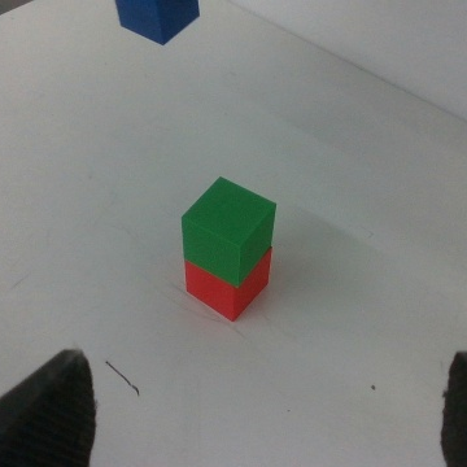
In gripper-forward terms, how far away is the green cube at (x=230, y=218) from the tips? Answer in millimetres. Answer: 291mm
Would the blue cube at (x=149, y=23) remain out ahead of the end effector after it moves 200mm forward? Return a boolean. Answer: true
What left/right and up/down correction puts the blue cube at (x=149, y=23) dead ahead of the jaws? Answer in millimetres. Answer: 81mm left and 69mm up
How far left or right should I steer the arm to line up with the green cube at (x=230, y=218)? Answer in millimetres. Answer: 13mm left
